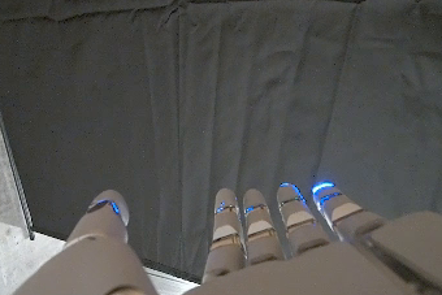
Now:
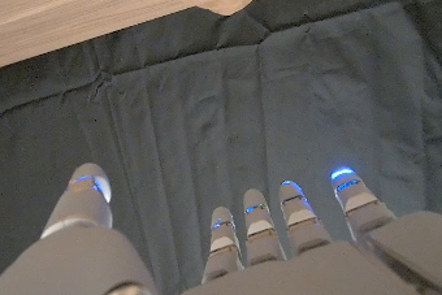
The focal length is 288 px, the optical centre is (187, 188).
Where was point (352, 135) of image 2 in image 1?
[429, 131]
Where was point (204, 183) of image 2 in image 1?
[254, 141]
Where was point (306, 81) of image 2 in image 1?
[397, 58]
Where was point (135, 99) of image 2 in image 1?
[207, 35]
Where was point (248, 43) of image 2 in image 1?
[347, 0]
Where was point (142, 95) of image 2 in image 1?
[214, 32]
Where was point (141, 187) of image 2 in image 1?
[189, 128]
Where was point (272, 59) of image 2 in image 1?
[367, 24]
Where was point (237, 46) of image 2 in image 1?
[332, 0]
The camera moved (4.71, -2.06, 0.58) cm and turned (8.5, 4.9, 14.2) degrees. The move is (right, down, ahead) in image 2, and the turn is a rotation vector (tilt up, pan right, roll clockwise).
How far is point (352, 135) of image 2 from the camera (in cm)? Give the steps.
Same point in image 1: (429, 131)
Lens distortion: small, but non-square pixels can throw off triangulation
Depth by eye: about 67.1 cm
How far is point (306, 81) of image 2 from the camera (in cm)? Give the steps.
Same point in image 1: (397, 58)
Lens distortion: small, but non-square pixels can throw off triangulation
Depth by eye: about 66.3 cm
